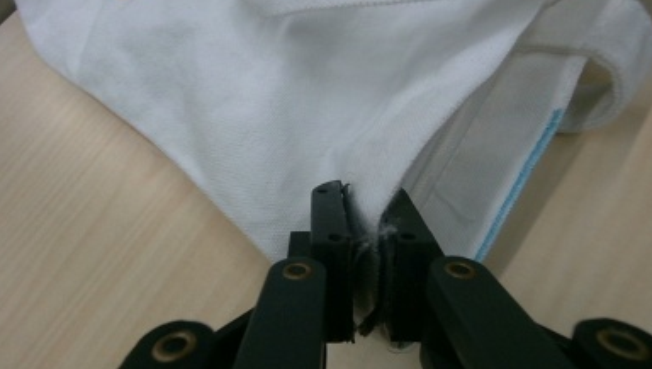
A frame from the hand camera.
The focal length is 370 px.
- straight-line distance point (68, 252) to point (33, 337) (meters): 0.041
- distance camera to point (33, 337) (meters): 0.173
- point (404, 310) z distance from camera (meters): 0.079
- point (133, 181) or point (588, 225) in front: point (588, 225)
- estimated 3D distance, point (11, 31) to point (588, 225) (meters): 0.479
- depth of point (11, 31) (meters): 0.352
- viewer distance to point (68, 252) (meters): 0.190
